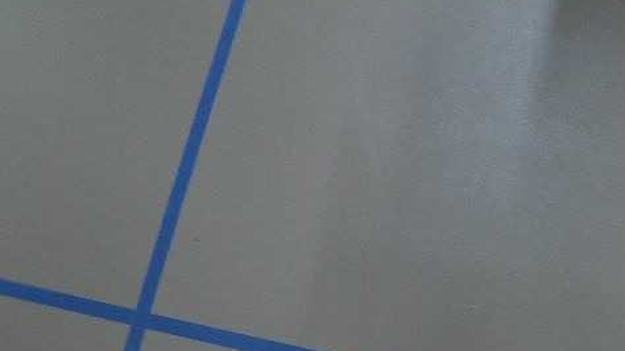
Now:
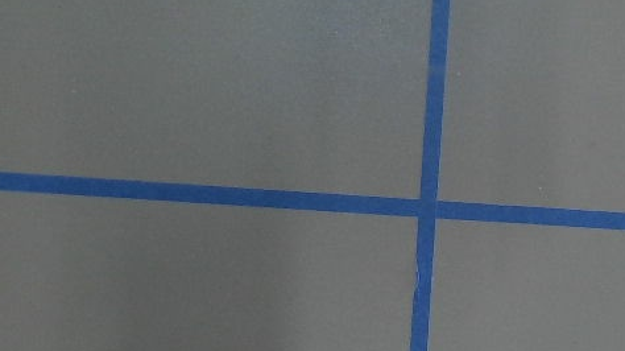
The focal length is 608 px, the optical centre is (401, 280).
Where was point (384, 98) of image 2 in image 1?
out of view
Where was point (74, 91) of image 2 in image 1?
[472, 307]
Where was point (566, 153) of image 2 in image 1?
out of view
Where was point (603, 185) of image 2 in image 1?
out of view
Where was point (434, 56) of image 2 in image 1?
out of view
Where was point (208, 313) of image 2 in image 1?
out of view
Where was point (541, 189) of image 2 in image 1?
out of view
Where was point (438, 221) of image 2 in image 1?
out of view
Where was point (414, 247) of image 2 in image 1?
out of view
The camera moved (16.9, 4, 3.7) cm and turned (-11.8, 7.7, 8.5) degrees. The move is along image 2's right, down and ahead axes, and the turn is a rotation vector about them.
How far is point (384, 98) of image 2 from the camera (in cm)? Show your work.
In image 1: out of view, so can't triangulate
Depth by eye ≈ 34.3 cm
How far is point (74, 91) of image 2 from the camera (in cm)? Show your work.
In image 1: (472, 307)
Lens distortion: small
Corrected for the turn = (472, 307) rotated by (11.8, -7.7, -8.5) degrees = (384, 177)
Parallax in x = 384 - 74 = 310 px
Pixels from centre = 384 - 401 = -17 px
Depth = (focal length * move right - pixels from centre * move ahead) / parallax = (608 * 16.9 - (-17) * 3.7) / 310 = (10275.2 - (-62.9)) / 310 = 10338.1 / 310 = 33.3 cm
